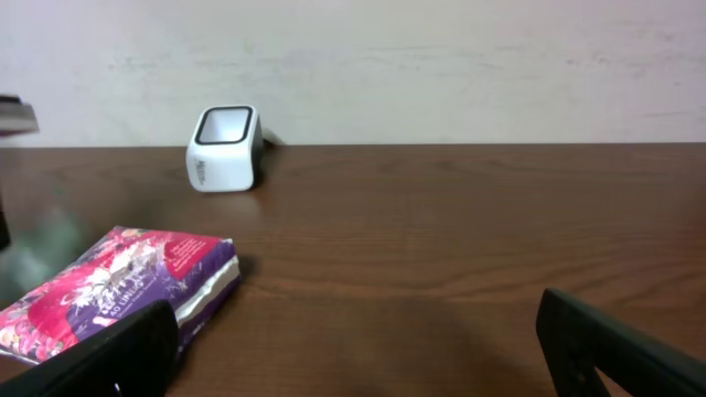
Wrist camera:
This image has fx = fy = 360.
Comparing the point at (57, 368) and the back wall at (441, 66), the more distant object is the back wall at (441, 66).
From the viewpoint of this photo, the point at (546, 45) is 19.8 inches away.
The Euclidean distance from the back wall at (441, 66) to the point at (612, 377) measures 20.5 inches.
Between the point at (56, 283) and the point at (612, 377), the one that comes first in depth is the point at (612, 377).
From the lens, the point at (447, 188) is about 18.6 inches away.
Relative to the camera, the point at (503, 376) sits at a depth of 9.8 inches.
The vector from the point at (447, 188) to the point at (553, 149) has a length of 8.5 inches.
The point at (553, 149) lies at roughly 21.9 inches from the camera.
